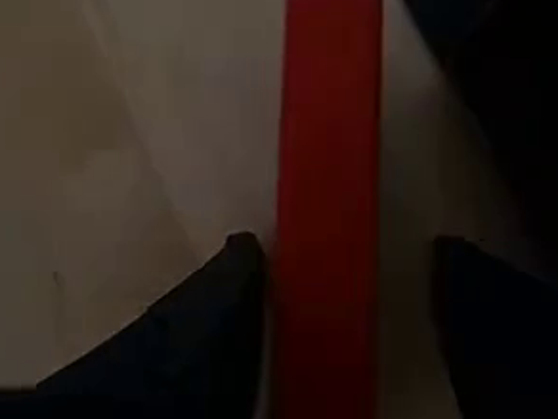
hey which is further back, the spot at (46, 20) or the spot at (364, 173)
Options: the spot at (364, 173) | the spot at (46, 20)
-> the spot at (46, 20)
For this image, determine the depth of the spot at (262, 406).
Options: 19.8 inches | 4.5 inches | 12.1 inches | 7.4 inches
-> 4.5 inches
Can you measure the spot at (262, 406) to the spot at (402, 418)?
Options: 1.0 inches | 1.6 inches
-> 1.0 inches
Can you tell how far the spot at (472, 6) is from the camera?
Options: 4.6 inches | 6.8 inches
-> 4.6 inches
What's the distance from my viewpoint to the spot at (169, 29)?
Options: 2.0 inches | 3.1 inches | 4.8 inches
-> 4.8 inches
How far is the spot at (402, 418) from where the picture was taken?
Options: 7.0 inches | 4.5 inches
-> 4.5 inches
